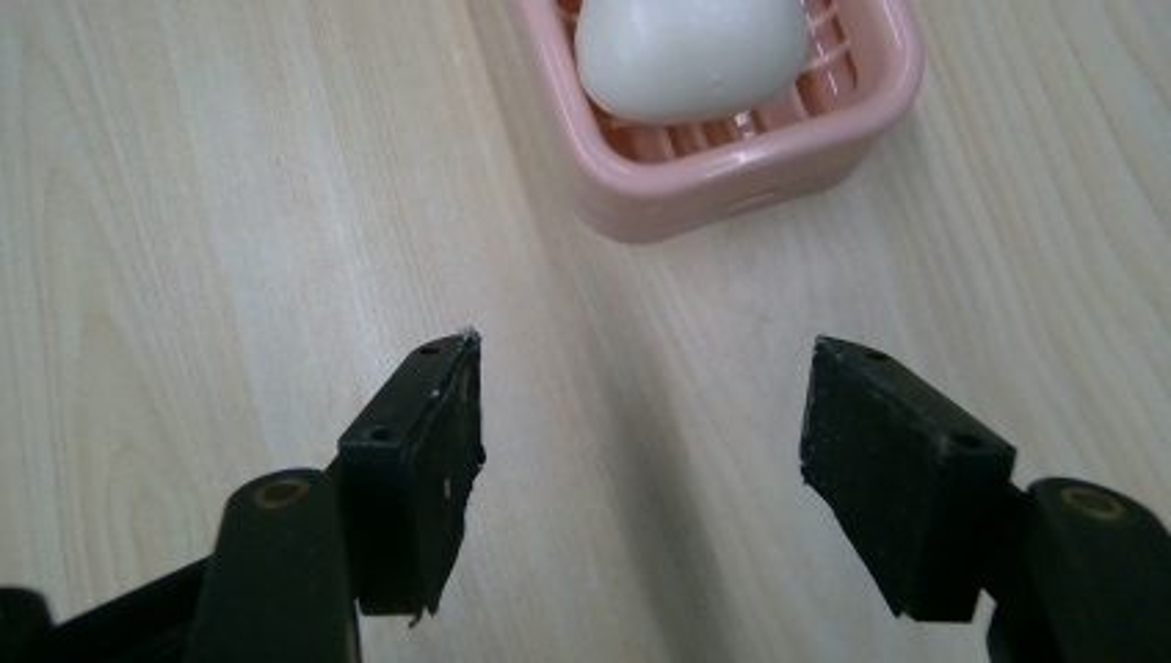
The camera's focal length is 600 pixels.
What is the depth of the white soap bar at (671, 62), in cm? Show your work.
Actual span ≈ 4.8 cm
Endpoints: (578, 62), (802, 62)
Span in pixels = 802 - 578 = 224 px
Distance from the camera = focal length * actual span / span in pixels = 600 * 4.8 / 224 = 12.9 cm
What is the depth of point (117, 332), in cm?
16.4
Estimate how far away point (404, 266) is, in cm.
16.4
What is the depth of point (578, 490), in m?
0.16
